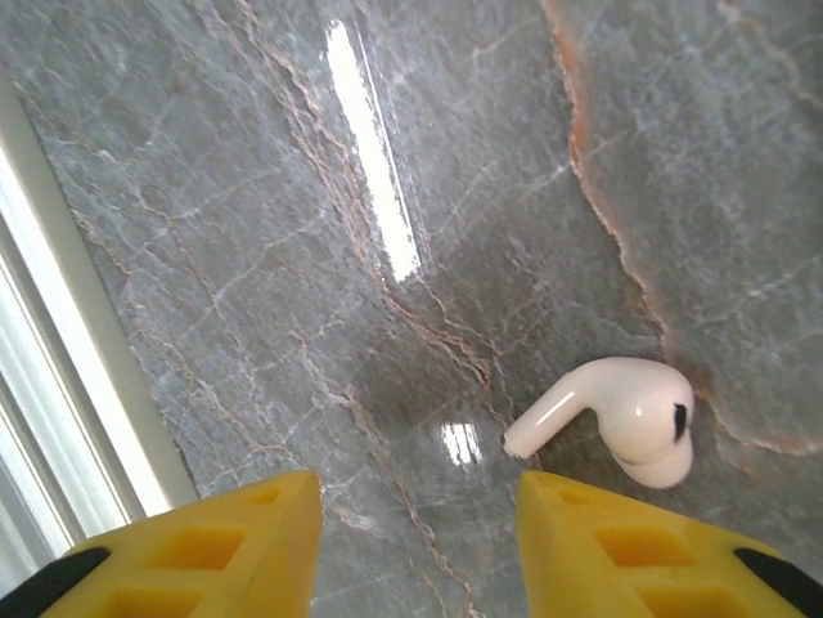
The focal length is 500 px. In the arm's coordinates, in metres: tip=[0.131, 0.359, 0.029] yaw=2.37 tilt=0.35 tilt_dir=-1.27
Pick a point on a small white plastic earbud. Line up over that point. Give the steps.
Small white plastic earbud: at (617, 415)
Spot straight below the gripper: (437, 456)
Error right in the picture ≈ 0.033 m
Error up in the picture ≈ 0.021 m
Picture right, in the arm's axes = (cos(yaw), sin(yaw)) = (cos(2.37), sin(2.37)) = (-0.717, 0.697)
Picture up, in the arm's axes = (-sin(yaw), cos(yaw)) = (-0.697, -0.717)
Move = error right × picture right + error up × picture up = 0.033 × (-0.717, 0.697) + 0.021 × (-0.697, -0.717) = (-0.038, 0.008) m
Goal = tip + move = (0.131, 0.359) + (-0.038, 0.008) = (0.093, 0.367) m
Distance to move = √((-0.038)² + 0.008²) = 0.039 m
Lined up before moving (within 0.02 m)? 0.039 ≥ 0.02, so no
